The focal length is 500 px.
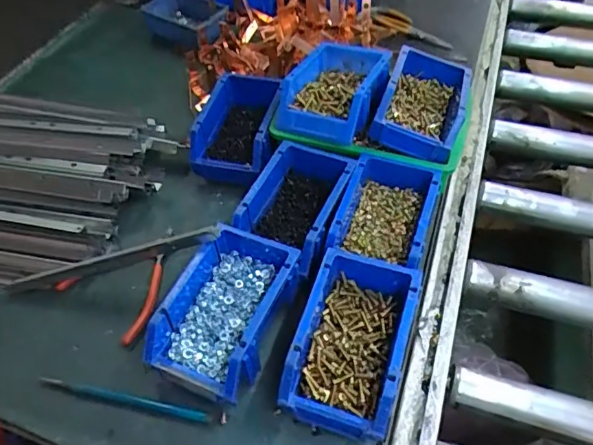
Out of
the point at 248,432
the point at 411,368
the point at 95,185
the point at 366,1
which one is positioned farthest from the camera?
the point at 366,1

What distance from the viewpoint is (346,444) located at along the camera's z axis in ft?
1.525

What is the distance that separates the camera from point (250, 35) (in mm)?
891

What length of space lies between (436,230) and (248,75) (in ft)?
1.189

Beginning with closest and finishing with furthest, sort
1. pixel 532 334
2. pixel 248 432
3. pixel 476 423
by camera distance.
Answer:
pixel 248 432, pixel 476 423, pixel 532 334

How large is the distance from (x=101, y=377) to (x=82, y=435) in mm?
59

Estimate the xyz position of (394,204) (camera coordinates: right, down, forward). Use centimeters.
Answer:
(11.9, -2.1, 60.8)

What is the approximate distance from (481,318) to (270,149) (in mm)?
1015

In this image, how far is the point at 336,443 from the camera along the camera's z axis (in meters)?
0.466

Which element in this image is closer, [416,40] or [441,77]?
[441,77]

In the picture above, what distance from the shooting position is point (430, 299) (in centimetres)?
58.4

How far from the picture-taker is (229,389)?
0.462 metres

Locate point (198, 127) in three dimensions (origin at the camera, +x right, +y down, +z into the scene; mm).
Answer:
(-130, -126, 661)

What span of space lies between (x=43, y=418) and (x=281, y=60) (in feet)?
2.019

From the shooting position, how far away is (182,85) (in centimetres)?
89.2

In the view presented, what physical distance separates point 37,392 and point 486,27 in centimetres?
92.6

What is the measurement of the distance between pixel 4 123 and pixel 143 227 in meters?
0.260

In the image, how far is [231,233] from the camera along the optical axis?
54.5cm

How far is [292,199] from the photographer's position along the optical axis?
645mm

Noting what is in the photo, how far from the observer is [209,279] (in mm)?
552

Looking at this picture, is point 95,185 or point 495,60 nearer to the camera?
point 95,185

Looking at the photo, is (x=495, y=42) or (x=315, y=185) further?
(x=495, y=42)

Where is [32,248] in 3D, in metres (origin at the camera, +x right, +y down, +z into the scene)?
(-0.321, 0.031, 0.608)
